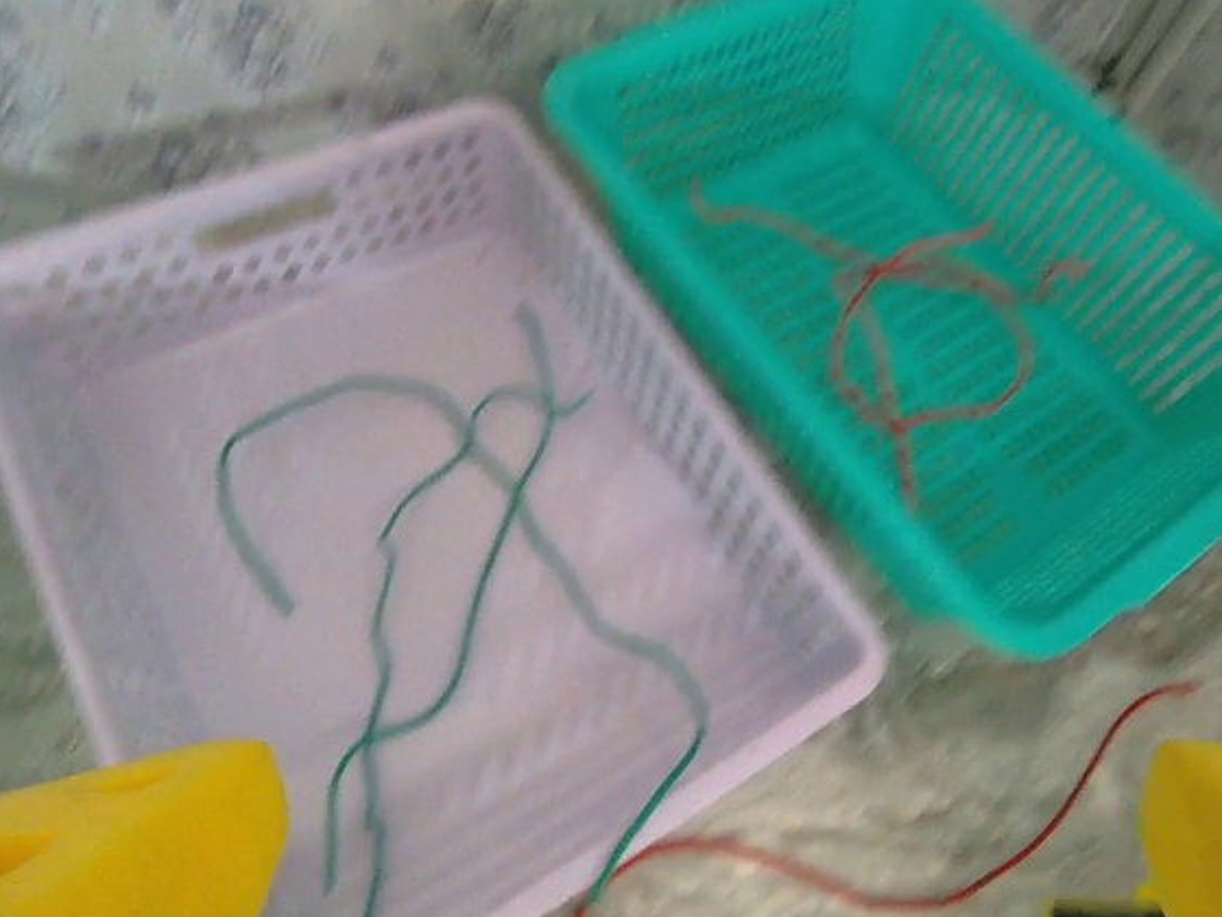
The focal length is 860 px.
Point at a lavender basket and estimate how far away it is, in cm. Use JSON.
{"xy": [688, 413], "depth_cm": 38.1}
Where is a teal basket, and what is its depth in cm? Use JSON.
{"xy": [1015, 621], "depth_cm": 33.5}
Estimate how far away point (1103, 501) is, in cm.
46.3
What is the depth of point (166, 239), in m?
0.38
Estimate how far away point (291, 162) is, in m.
0.40
